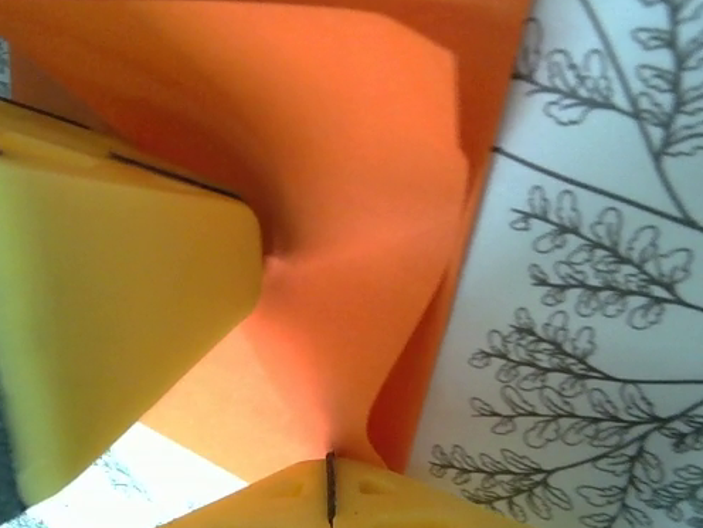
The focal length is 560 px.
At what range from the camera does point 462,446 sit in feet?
0.267

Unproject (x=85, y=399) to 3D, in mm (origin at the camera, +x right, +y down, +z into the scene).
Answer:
(-27, 14, 55)

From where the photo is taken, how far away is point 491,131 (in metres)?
0.062

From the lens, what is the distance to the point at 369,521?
0.069m

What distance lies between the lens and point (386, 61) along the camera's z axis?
63 mm

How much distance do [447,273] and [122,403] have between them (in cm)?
4.2

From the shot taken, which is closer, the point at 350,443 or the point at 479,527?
the point at 479,527

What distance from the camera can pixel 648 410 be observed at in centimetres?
6.6

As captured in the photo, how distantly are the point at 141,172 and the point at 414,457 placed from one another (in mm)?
59

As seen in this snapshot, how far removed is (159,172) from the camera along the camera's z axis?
0.245ft

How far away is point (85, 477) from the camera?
158 mm

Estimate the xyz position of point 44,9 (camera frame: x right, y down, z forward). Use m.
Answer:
(-0.043, -0.035, 0.075)

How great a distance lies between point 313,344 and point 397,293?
0.057 ft

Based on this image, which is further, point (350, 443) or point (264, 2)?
point (350, 443)

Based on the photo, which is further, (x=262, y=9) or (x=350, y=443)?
(x=350, y=443)

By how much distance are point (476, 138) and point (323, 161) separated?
0.063ft

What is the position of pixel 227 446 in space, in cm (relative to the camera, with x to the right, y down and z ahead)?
(-2.5, 3.7, 11.1)

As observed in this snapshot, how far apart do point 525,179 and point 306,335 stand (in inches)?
1.55

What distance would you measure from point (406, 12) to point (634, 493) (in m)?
0.064

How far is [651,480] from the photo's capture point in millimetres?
68

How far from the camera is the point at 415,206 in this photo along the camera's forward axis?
6.9 cm
